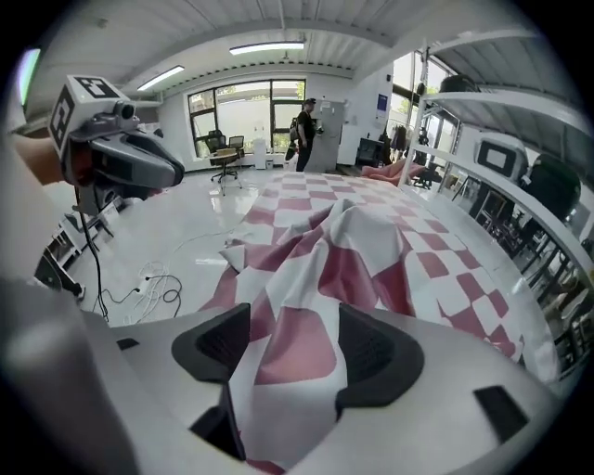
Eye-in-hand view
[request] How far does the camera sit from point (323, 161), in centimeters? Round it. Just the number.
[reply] 352
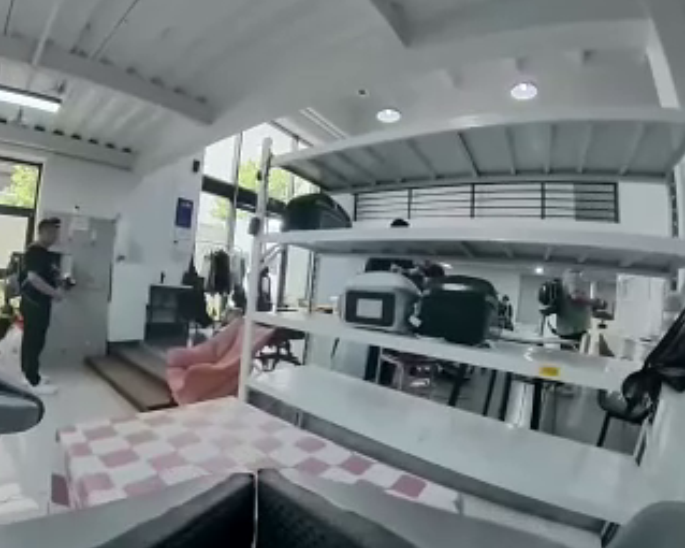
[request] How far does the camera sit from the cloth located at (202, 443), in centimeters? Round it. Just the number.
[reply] 70
